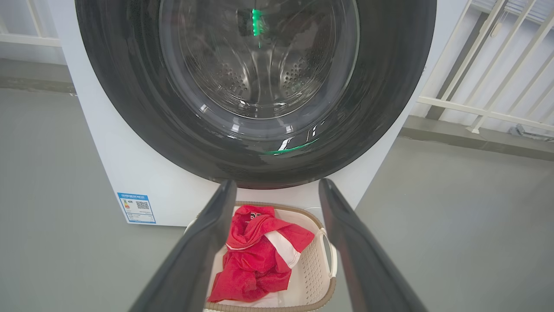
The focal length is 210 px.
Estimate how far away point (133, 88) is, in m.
0.32
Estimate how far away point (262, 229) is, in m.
0.43
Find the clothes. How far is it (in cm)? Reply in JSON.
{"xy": [259, 260], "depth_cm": 42.8}
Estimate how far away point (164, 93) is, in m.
0.34
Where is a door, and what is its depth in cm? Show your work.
Location: (381, 108)
Edge pixels: (107, 94), (411, 94)
Span in pixels = 411 - 107 = 304 px
Physical span: about 47.7 cm
Distance = focal length * physical span / span in pixels = 210 * 47.7 / 304 = 33.0 cm
